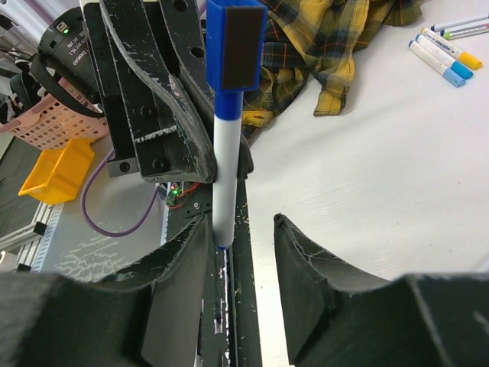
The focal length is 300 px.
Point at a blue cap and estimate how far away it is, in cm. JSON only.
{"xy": [457, 66], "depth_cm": 40.6}
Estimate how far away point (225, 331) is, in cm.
37.6
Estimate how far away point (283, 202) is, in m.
0.439
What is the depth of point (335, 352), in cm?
6.1
